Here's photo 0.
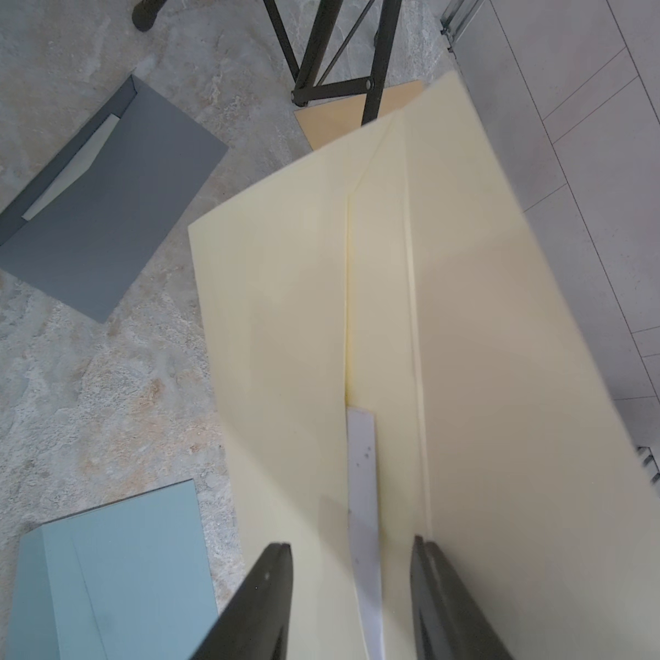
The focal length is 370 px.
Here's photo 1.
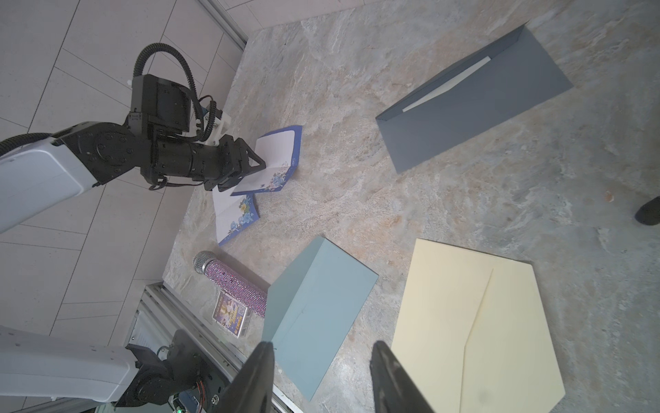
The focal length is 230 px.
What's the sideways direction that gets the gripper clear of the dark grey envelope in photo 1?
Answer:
Left.
